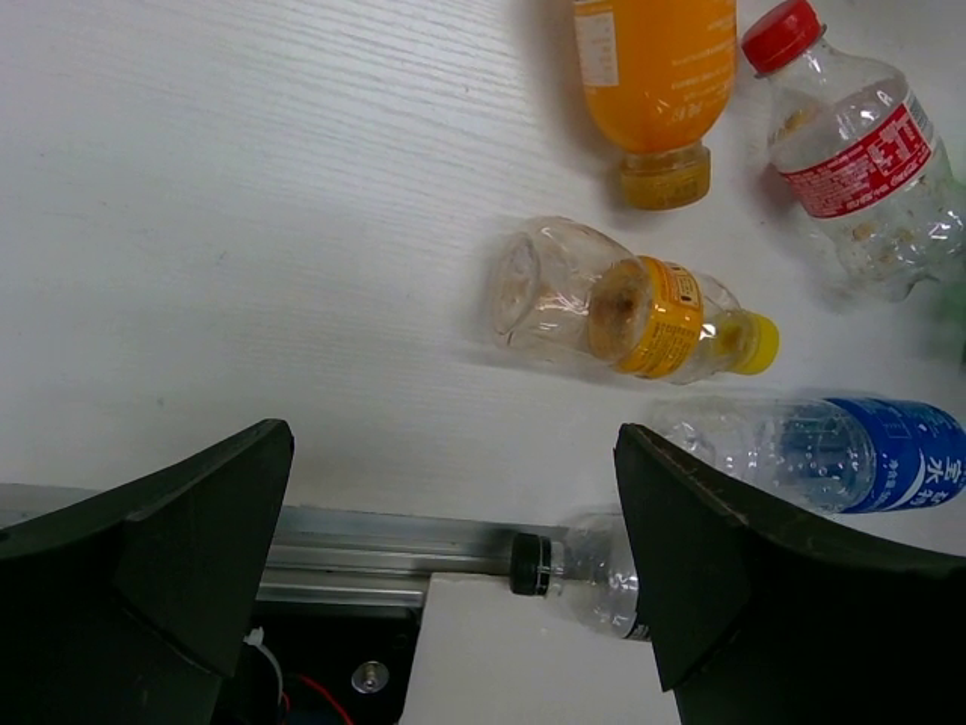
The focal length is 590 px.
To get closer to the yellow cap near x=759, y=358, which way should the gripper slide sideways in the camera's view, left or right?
right

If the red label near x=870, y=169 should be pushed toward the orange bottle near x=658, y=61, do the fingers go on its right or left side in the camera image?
right

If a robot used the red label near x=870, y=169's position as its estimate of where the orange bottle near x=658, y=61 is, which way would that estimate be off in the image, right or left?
right

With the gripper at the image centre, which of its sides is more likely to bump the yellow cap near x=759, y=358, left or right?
right

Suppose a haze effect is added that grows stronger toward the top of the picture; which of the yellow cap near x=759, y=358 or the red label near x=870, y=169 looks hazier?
the red label

